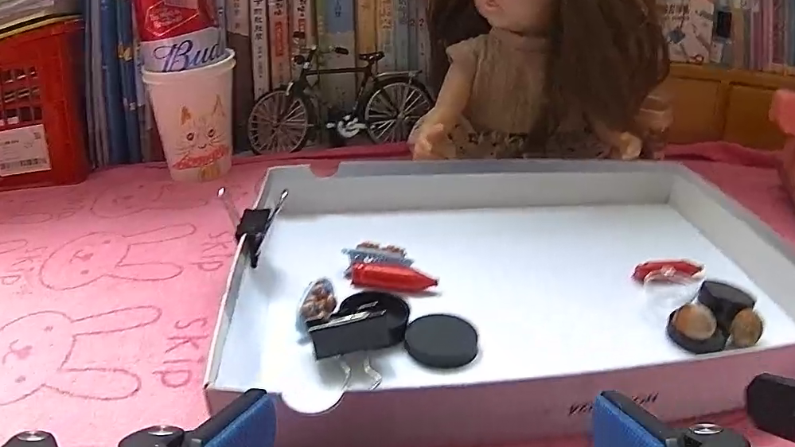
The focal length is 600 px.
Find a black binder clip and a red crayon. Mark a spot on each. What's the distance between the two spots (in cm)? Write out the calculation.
Black binder clip: pixel (252, 225), depth: about 30.2 cm
Red crayon: pixel (368, 275), depth: about 31.1 cm
Difference across the image: about 6.6 cm
Depth difference = 31.1 - 30.2 = 0.9 cm
Straight-line distance = sqrt(difference across the image^2 + depth difference^2) = sqrt(6.6^2 + 0.9^2) = 6.7 cm
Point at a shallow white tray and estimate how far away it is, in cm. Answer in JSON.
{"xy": [535, 250], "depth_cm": 36.1}
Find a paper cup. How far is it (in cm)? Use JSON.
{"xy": [191, 103], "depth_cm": 42.3}
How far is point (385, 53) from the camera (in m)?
0.535
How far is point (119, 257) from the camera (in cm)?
34.1
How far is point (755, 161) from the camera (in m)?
0.549
